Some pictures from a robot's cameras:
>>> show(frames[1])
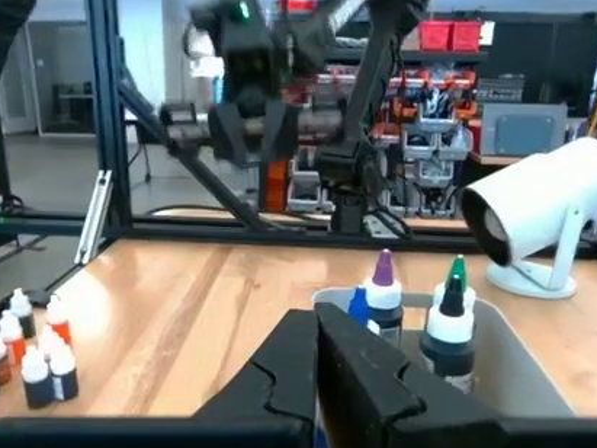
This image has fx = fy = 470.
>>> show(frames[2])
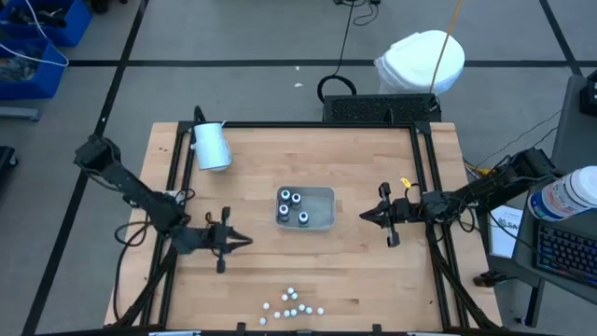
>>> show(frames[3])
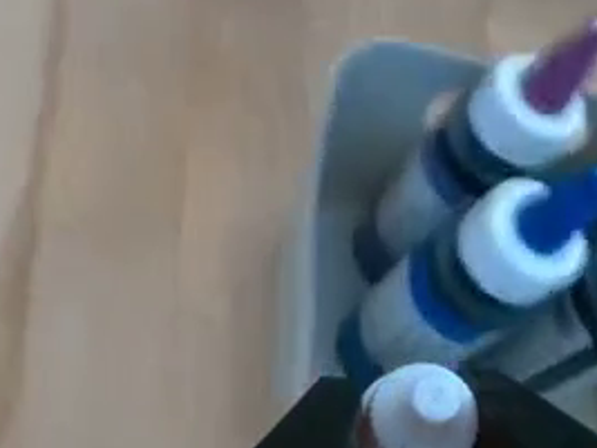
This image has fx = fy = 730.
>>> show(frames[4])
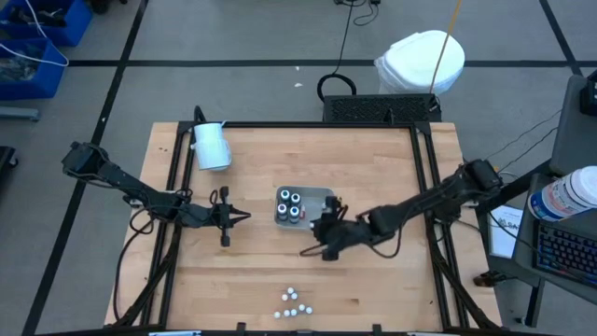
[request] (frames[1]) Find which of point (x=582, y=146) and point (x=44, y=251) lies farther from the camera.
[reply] The farther one is point (x=44, y=251).
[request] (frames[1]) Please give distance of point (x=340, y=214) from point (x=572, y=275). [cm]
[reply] The distance is about 32 centimeters.
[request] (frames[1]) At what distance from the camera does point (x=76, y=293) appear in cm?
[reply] Around 54 centimeters.
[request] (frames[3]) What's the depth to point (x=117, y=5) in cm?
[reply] It's 30 centimeters away.
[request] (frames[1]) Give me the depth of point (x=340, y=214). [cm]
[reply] Around 72 centimeters.
